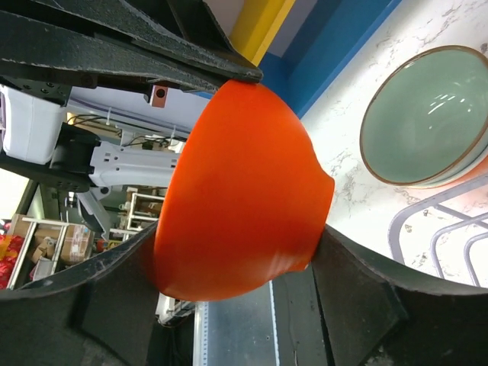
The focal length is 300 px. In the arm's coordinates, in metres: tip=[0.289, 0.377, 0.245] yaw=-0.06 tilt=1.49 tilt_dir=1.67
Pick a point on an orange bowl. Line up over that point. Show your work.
Orange bowl: at (248, 200)
Where the gripper would land: right of the image
Offset right in the image ≈ 0.044 m (measured parallel to the ground, though from here the point appears left of the landing spot)
Offset up in the image ≈ -0.010 m
Image right, in the arm's axes = (cos(yaw), sin(yaw)) = (cos(-0.06), sin(-0.06)) = (0.998, -0.060)
Image up, in the arm's axes = (-sin(yaw), cos(yaw)) = (0.060, 0.998)
Move = offset right · image right + offset up · image up = 0.044 · (0.998, -0.060) + (-0.010) · (0.060, 0.998) = (0.043, -0.013) m
Goal = tip + move = (0.289, 0.377) + (0.043, -0.013) = (0.332, 0.364) m
Distance to move = √(0.043² + (-0.013)²) = 0.045 m
Lined up already (within 0.02 m)? 0.045 ≥ 0.02, so no
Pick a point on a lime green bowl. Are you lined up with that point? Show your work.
Lime green bowl: at (424, 127)
Where the gripper would land: right of the image
Offset right in the image ≈ 0.010 m (measured parallel to the ground, though from here the point appears left of the landing spot)
Offset up in the image ≈ 0.132 m
Image right, in the arm's axes = (cos(yaw), sin(yaw)) = (cos(-0.06), sin(-0.06)) = (0.998, -0.060)
Image up, in the arm's axes = (-sin(yaw), cos(yaw)) = (0.060, 0.998)
Move = offset right · image right + offset up · image up = 0.010 · (0.998, -0.060) + 0.132 · (0.060, 0.998) = (0.018, 0.131) m
Goal = tip + move = (0.289, 0.377) + (0.018, 0.131) = (0.307, 0.508) m
Distance to move = √(0.018² + 0.131²) = 0.132 m
Lined up (within 0.02 m)? 0.132 ≥ 0.02, so no
